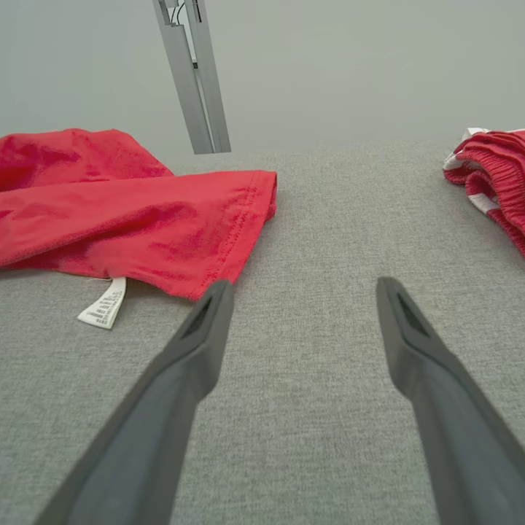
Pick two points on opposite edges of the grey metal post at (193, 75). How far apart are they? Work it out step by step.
Real size: about 7.6 cm
Edges: (174, 79), (216, 71)
Size in the image = sqrt((216 - 174)^2 + (79 - 71)^2) = 43 px
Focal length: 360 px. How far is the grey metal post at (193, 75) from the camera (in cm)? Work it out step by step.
Distance = focal length * real size / size in the image = 360 * 7.6 / 43 = 63.6 cm
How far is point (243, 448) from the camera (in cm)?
14.9
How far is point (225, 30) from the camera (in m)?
0.577
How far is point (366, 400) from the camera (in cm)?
16.0
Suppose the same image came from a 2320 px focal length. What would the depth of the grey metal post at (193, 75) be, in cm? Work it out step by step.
Distance = focal length * real size / size in the image = 2320 * 7.6 / 43 = 410.0 cm
